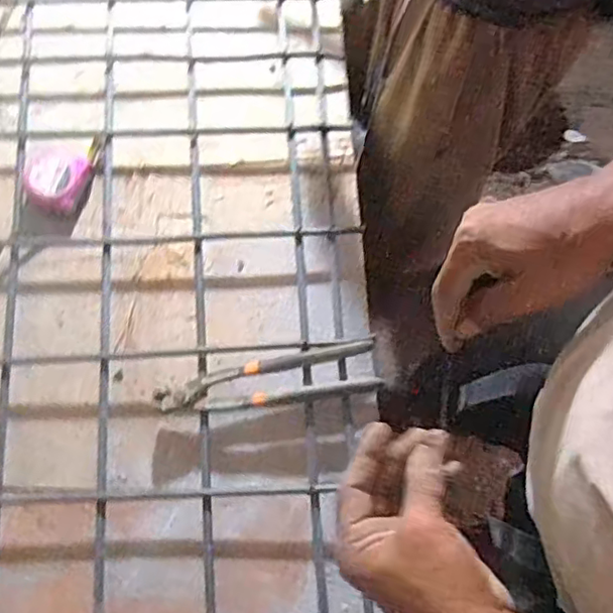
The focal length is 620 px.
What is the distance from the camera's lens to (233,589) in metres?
0.59

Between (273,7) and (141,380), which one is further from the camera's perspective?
(273,7)

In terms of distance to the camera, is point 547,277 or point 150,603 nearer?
point 547,277

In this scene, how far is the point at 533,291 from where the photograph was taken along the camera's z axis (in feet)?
1.31

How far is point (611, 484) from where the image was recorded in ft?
1.03

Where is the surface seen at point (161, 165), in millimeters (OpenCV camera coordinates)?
(-172, -167, 734)

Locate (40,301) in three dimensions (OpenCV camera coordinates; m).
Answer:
(-0.296, -0.005, 0.688)

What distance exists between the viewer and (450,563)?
36.6cm

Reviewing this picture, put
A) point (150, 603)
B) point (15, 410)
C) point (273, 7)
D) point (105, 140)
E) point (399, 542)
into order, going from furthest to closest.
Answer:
point (273, 7) → point (105, 140) → point (15, 410) → point (150, 603) → point (399, 542)

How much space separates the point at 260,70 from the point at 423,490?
22.27 inches

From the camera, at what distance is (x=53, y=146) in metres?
0.71

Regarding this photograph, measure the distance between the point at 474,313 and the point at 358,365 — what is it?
0.24 meters

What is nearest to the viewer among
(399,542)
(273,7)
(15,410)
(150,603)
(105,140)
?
(399,542)

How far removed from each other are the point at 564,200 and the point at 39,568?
1.882 feet

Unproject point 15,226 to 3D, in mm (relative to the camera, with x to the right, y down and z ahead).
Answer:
(-319, -88, 677)

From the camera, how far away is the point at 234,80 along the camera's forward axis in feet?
2.51

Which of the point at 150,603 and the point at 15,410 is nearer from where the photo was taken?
the point at 150,603

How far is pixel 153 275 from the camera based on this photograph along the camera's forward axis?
0.71 meters

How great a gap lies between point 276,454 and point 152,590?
0.17 m

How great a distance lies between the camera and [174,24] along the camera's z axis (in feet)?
2.66

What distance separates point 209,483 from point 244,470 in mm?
38

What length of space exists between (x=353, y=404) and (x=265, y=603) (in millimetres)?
208

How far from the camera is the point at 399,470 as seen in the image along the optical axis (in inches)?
17.12
